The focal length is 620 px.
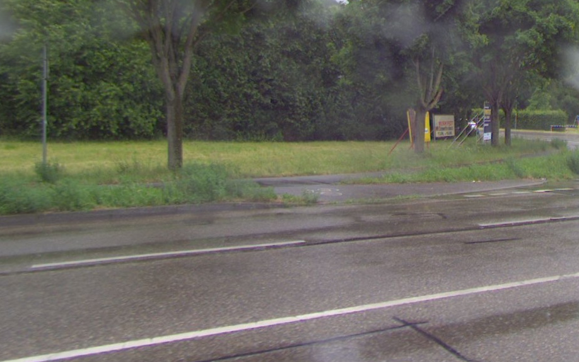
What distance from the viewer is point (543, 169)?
57.4 feet

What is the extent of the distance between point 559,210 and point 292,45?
42.9m

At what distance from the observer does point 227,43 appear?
154ft

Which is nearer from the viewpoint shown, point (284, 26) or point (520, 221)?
point (520, 221)

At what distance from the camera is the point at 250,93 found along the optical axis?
45531 mm

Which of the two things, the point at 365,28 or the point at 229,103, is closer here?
the point at 365,28

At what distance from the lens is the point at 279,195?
12.3 metres

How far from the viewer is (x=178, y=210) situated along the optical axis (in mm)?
11193

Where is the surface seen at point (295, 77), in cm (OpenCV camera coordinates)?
(50, -745, 4706)

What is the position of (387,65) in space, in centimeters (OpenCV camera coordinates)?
(343, -388, 2147)

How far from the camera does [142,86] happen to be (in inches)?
1714

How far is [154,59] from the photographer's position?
1670 centimetres

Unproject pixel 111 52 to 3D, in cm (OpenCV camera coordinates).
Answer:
(-1114, -805, 4238)

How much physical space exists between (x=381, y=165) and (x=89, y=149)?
18.0 m

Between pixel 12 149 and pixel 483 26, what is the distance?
22.5 m

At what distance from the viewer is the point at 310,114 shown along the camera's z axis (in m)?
47.4

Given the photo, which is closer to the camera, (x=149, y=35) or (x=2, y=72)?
(x=149, y=35)

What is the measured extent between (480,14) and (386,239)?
11.3 metres

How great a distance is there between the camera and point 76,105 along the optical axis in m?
41.6

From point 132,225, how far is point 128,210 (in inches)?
16.2

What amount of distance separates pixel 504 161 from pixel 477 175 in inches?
74.4

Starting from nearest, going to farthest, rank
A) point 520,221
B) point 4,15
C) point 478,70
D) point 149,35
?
1. point 520,221
2. point 149,35
3. point 478,70
4. point 4,15

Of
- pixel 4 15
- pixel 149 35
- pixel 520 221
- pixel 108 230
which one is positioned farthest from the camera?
pixel 4 15
